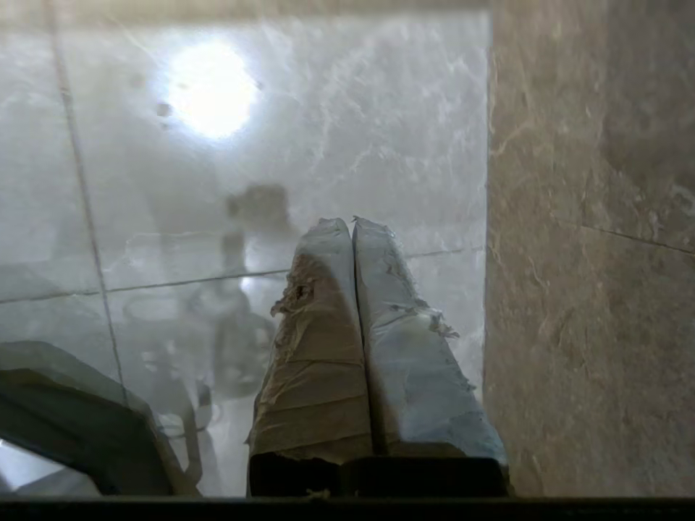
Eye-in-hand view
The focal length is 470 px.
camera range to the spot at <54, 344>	596 mm
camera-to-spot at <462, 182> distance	673 mm
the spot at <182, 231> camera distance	595 mm
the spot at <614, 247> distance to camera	483 mm
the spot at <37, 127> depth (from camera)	525 mm
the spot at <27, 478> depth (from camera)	411 mm
